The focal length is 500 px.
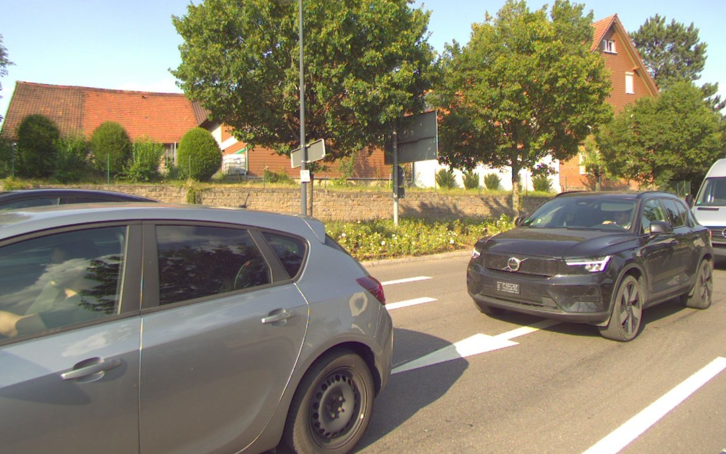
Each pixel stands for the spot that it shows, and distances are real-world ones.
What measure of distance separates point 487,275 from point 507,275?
0.81 ft

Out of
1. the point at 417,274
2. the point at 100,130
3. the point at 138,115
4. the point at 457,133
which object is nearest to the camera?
the point at 417,274

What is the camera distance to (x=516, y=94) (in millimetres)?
18415

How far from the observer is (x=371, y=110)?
1287cm

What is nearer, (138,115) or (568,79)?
(568,79)

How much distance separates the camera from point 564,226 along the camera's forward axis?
6.42 m

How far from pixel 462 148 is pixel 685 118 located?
11.9 meters

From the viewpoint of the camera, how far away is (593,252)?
17.9ft

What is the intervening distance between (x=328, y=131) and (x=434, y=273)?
6.40 m

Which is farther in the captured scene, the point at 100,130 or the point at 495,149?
the point at 100,130

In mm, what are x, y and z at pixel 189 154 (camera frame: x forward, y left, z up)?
(22312, 7894, 3183)

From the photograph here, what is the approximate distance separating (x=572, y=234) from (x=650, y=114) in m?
22.5

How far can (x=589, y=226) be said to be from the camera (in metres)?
6.31

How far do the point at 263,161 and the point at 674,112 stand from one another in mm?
19817

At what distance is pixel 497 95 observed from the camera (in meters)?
17.1

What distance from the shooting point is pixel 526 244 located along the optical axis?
574 centimetres

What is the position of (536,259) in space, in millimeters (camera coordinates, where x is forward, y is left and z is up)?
(5588, -1870, -327)

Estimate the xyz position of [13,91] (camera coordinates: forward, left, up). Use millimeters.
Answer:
(36747, 26856, 9988)

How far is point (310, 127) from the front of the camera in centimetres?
1429

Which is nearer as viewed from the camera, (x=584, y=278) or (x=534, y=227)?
(x=584, y=278)

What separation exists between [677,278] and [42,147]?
21837 millimetres

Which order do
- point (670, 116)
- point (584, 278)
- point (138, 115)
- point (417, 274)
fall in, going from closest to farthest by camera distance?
point (584, 278) < point (417, 274) < point (670, 116) < point (138, 115)

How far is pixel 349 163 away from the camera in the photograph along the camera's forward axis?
89.2ft
